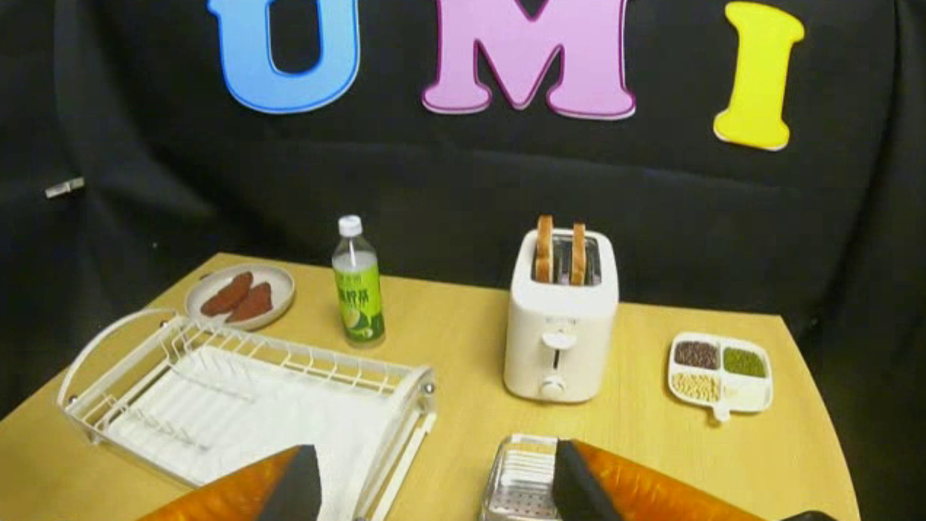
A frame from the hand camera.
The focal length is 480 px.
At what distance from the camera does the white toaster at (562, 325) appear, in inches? 19.0 inches
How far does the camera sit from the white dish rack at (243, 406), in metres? 0.534 metres
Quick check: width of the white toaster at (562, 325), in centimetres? 11.7 centimetres
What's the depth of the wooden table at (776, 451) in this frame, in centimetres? 41.2 centimetres
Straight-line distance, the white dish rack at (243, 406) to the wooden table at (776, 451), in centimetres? 65.0 centimetres
